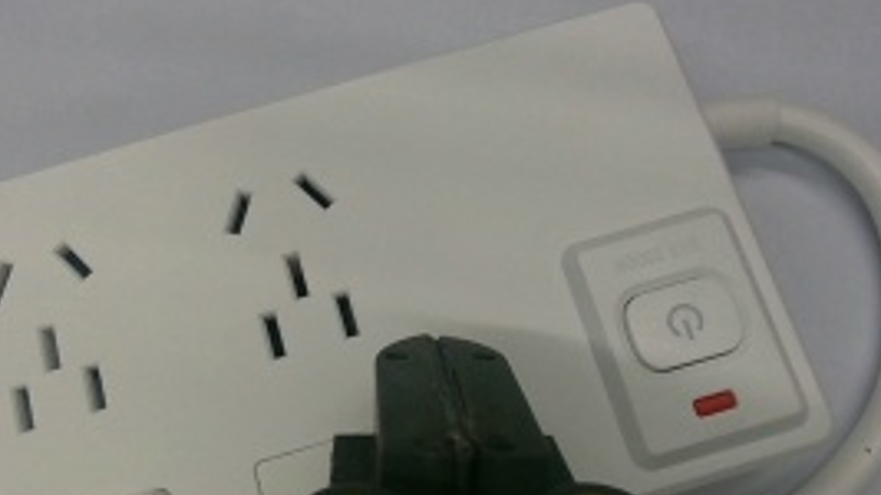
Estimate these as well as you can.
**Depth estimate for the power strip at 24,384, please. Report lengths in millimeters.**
121

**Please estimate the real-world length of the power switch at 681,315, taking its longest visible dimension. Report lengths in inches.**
0.7

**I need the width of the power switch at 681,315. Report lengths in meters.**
0.012

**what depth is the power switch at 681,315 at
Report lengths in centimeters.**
11.5

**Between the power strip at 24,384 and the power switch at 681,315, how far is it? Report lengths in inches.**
4.3

